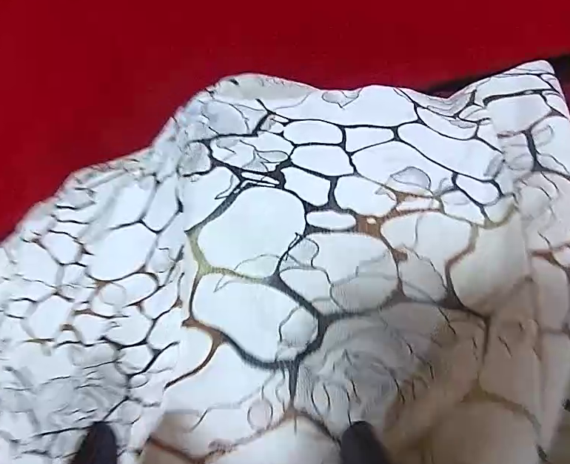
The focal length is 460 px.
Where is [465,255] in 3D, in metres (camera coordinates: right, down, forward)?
(0.064, 0.006, 0.153)

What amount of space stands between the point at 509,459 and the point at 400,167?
0.121 m

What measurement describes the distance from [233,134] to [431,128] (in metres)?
0.094

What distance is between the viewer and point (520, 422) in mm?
107

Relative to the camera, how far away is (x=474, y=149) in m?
0.189

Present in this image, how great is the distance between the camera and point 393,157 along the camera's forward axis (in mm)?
191

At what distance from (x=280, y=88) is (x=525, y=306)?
0.533ft

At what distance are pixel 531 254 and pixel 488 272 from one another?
1.8 cm

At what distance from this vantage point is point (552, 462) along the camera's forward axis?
0.096 meters

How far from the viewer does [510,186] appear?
6.65 inches

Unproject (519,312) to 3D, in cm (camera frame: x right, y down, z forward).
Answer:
(7.6, 2.3, 13.1)

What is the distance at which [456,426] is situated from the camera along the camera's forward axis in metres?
0.113

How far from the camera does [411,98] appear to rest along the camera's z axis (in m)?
0.214

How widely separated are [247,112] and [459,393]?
16.5cm

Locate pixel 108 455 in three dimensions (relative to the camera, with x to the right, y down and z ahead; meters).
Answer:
(-0.041, 0.052, 0.093)

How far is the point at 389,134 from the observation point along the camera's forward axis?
200 mm

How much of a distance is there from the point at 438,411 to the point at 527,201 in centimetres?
9.1

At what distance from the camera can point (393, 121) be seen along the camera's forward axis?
0.204 meters
